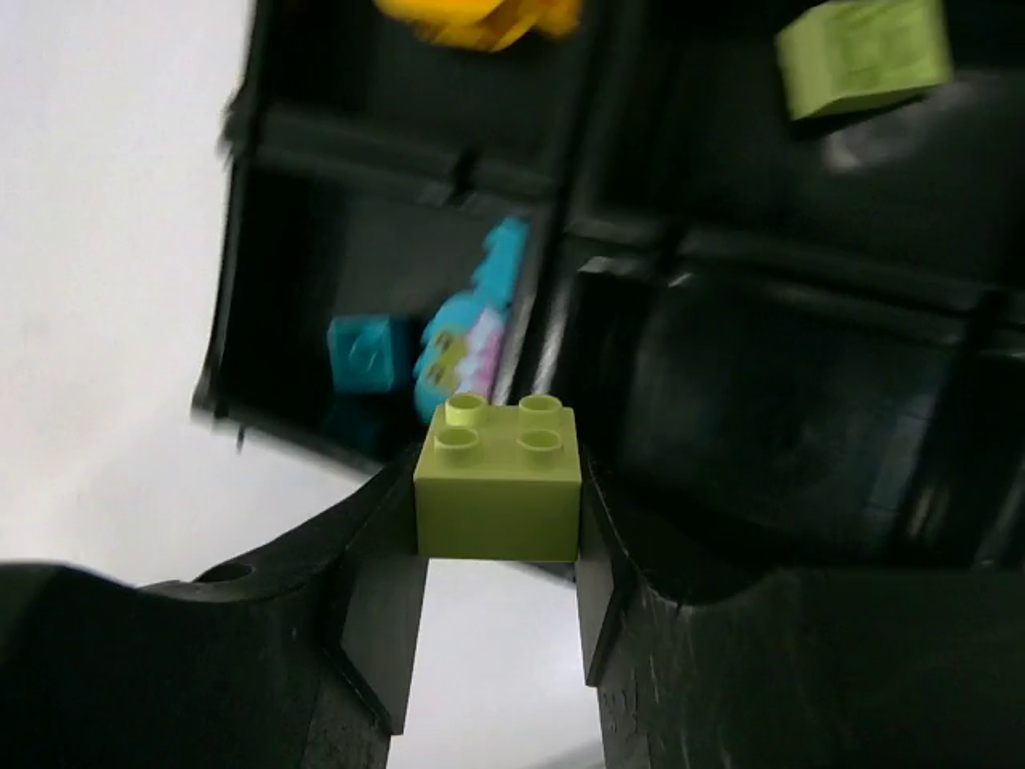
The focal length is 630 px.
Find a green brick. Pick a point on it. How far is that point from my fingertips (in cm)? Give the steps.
Where the fingertips would meet: at (501, 460), depth: about 14.9 cm
Green brick: at (498, 489), depth: about 11.8 cm
Forward = object depth - fingertip depth = 11.8 - 14.9 = -3.1 cm
Right of the fingertips: about 0.1 cm
Down from the fingertips: about 0.1 cm
Distance = sqrt(forward^2 + right^2 + down^2) = sqrt((-3.1)^2 + 0.1^2 + 0.1^2) = 3.1 cm
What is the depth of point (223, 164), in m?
0.338
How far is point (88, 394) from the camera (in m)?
0.394
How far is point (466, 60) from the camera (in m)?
0.287
